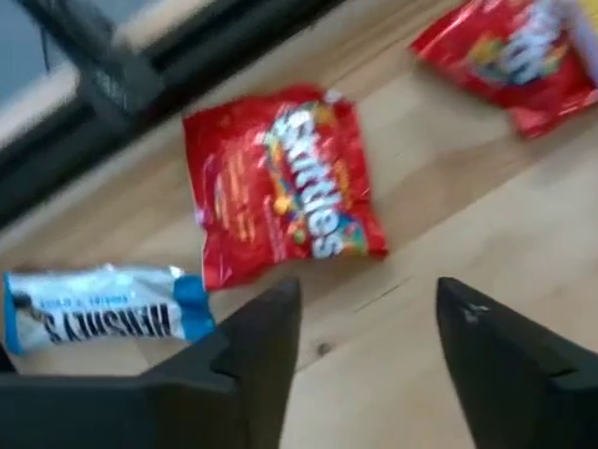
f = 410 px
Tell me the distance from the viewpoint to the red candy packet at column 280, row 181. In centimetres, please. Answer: 15.2 cm
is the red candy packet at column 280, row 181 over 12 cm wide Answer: no
